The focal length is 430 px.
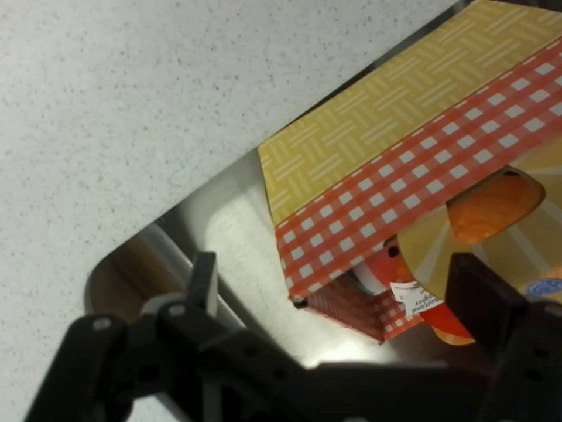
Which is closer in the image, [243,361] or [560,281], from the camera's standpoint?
[243,361]

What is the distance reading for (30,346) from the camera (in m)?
0.28

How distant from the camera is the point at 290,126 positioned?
0.25 metres

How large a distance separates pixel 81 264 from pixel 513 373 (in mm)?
247

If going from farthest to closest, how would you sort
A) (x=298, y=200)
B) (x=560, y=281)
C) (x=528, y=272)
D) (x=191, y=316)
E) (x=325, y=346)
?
(x=325, y=346), (x=560, y=281), (x=298, y=200), (x=528, y=272), (x=191, y=316)

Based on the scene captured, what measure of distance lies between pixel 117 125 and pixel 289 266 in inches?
5.15

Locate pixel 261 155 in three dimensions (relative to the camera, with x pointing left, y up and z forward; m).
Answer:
(0.011, 0.032, 0.248)

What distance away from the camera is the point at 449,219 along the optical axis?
17.9 centimetres

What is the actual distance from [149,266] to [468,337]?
0.27 metres

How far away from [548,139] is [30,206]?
267 mm

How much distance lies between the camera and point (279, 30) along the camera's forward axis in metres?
0.23

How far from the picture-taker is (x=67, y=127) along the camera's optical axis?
239 mm

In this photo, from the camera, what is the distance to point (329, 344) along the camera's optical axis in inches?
13.11

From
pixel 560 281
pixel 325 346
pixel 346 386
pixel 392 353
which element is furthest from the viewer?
pixel 392 353

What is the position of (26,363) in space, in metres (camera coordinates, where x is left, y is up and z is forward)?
(0.175, -0.105, 0.283)

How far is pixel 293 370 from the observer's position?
87 mm

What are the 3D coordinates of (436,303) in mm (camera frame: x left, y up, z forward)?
(-103, -62, 297)

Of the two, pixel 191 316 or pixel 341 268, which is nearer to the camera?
pixel 191 316

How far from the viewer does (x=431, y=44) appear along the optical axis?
0.768ft

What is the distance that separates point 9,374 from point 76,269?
9.8cm

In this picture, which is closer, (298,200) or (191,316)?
(191,316)

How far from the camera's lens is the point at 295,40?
0.24m

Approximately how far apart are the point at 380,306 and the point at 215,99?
0.766 ft
